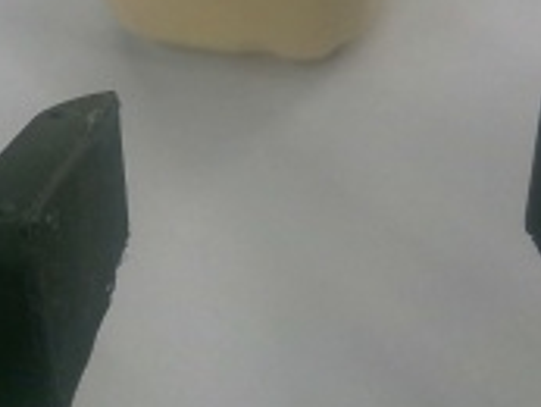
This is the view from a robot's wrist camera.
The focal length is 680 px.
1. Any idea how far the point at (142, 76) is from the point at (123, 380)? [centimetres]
I'd say 8.8 cm.
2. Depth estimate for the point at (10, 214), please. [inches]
The camera is 2.8 in from the point at (10, 214).
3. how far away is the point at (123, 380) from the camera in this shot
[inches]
The depth is 6.3 in.
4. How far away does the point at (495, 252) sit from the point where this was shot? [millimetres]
About 167 mm.
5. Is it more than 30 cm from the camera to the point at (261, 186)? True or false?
False
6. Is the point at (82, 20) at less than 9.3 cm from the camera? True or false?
False
